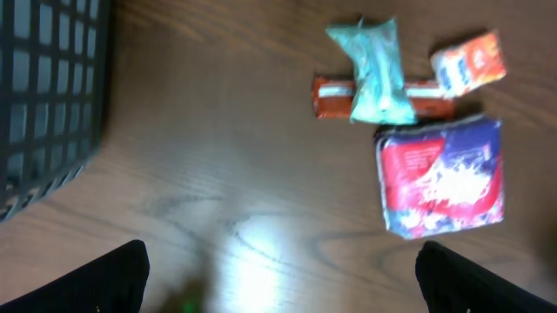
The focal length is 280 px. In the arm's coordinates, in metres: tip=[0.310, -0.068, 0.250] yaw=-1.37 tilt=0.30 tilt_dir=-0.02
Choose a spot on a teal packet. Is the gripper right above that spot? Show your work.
Teal packet: pixel (381, 105)
Where the gripper would land: (265, 149)
Offset right in the picture ≈ 0.117 m
Offset up in the picture ≈ 0.056 m
Picture right, in the arm's axes = (cos(yaw), sin(yaw)) = (cos(-1.37), sin(-1.37)) = (0.199, -0.980)
Picture up, in the arm's axes = (-sin(yaw), cos(yaw)) = (0.980, 0.199)
Move = offset right · picture right + offset up · picture up = 0.117 · (0.199, -0.980) + 0.056 · (0.980, 0.199) = (0.078, -0.104) m
Goal = tip + move = (0.310, -0.068) + (0.078, -0.104) = (0.388, -0.172) m
Distance to move = √(0.078² + (-0.104)²) = 0.130 m
Lined up (within 0.02 m)? 0.130 ≥ 0.02, so no
